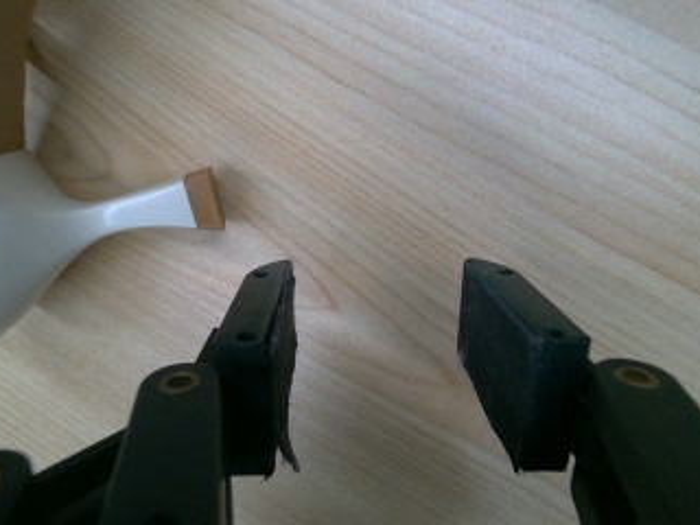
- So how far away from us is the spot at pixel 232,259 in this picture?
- 13.8 centimeters or so.
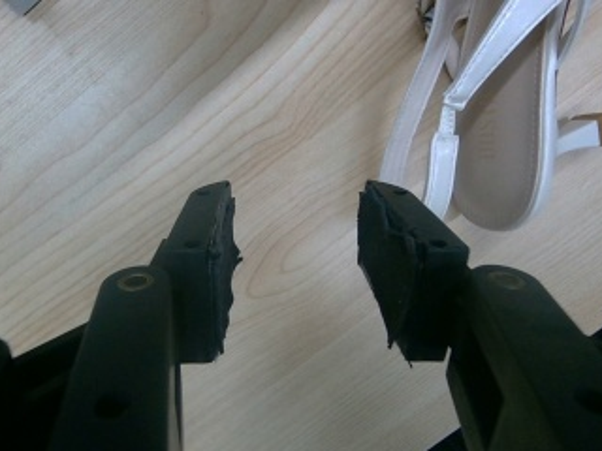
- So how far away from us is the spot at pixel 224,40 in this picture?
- 19.4 centimeters or so.
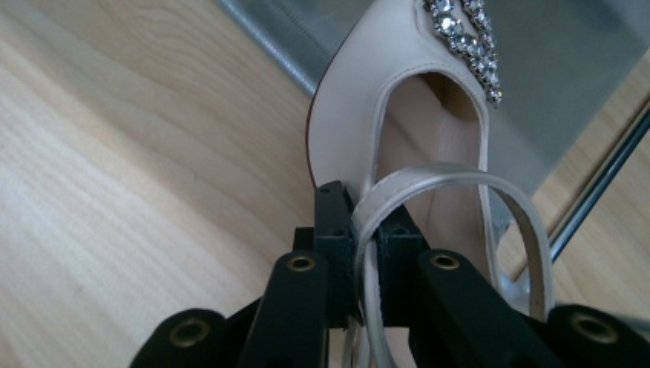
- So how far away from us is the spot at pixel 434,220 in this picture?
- 15.2 centimeters or so.
